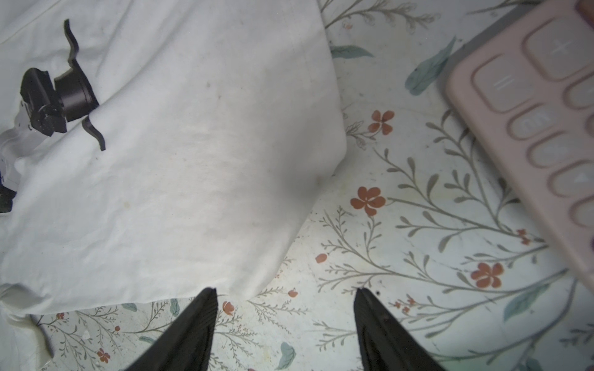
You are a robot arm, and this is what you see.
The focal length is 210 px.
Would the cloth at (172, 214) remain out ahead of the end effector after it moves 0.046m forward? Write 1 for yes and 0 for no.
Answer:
1
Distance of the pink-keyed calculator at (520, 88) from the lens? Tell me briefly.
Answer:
The depth of the pink-keyed calculator at (520, 88) is 0.095m.
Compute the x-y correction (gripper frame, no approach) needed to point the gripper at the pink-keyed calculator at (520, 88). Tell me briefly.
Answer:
It's 0.108m right and 0.080m up.
